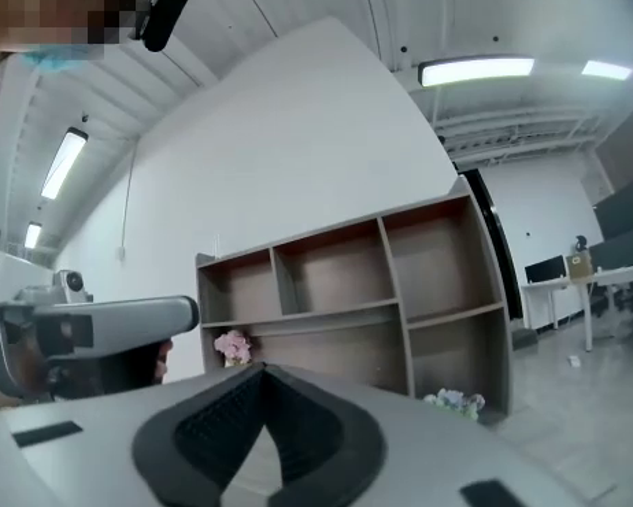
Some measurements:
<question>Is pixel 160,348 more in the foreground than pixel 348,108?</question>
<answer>yes</answer>
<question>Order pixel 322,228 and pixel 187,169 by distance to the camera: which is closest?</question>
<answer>pixel 322,228</answer>
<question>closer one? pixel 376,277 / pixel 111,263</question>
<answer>pixel 376,277</answer>
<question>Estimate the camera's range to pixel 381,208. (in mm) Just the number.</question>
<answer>690</answer>
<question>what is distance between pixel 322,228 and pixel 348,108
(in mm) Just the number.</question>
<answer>608</answer>
